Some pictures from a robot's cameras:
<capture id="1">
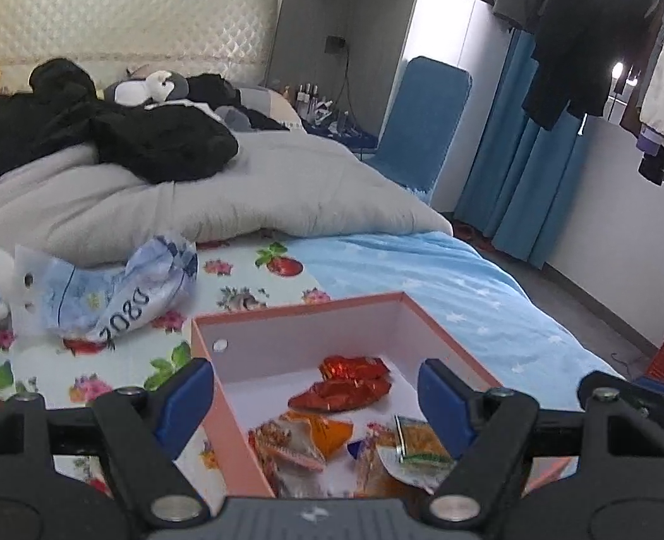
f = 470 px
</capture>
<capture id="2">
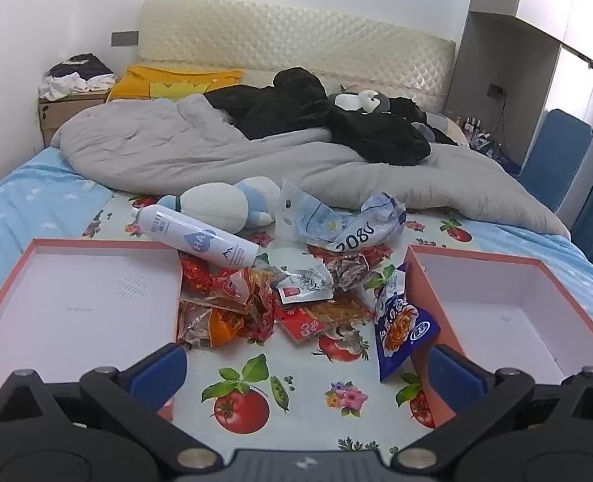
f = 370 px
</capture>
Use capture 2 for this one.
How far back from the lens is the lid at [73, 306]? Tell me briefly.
Its depth is about 1.7 feet.
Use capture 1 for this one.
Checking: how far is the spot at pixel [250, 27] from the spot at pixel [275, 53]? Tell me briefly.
Roughly 0.6 feet.
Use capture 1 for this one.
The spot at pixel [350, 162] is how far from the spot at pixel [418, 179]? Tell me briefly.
Just about 2.5 feet.
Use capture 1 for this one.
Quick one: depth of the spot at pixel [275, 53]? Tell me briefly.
Around 6.7 feet.
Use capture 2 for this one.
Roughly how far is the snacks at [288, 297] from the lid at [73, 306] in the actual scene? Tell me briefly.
Approximately 1.1 feet.
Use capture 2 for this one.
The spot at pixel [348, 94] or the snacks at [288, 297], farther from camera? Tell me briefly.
The spot at pixel [348, 94] is the farther one.
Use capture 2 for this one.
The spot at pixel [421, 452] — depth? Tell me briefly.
The spot at pixel [421, 452] sits about 0.2 feet away.
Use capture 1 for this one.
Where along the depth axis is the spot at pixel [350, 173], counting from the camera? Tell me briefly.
Maybe 3.8 feet.
